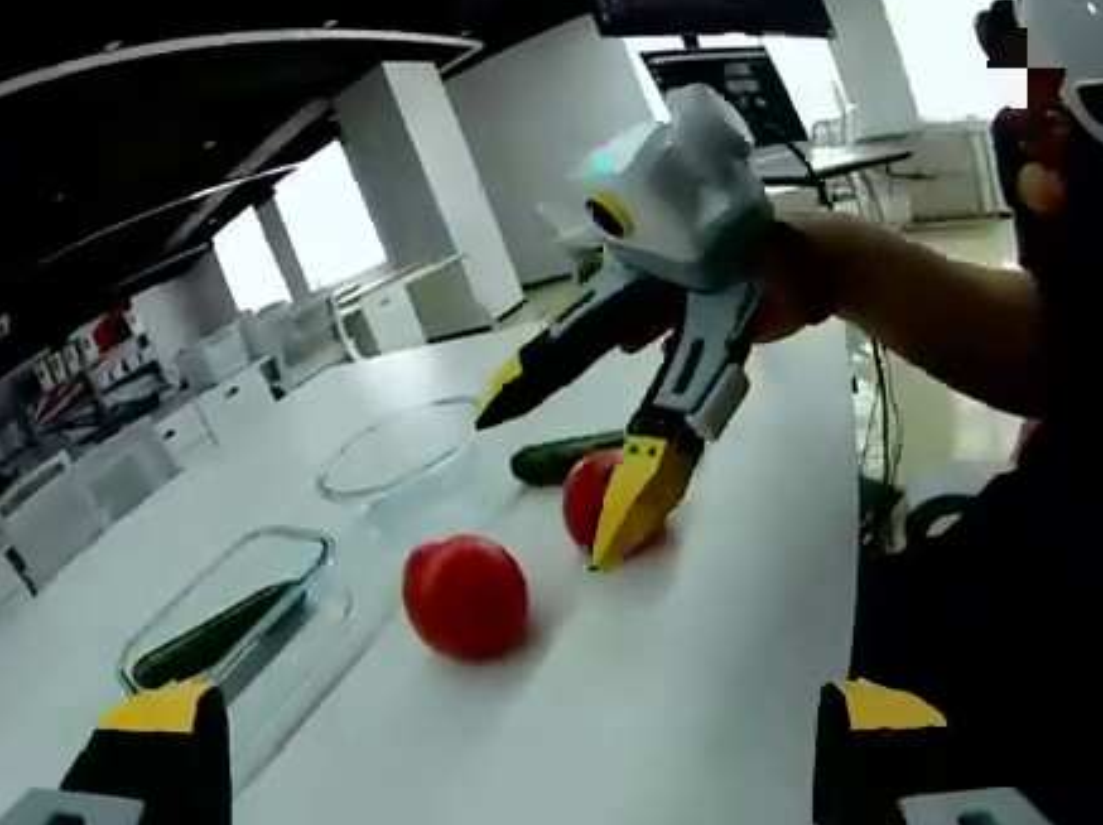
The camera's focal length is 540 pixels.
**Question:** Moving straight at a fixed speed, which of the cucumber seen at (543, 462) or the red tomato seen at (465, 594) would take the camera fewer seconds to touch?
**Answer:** the red tomato

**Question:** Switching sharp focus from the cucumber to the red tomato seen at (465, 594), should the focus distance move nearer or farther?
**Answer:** nearer

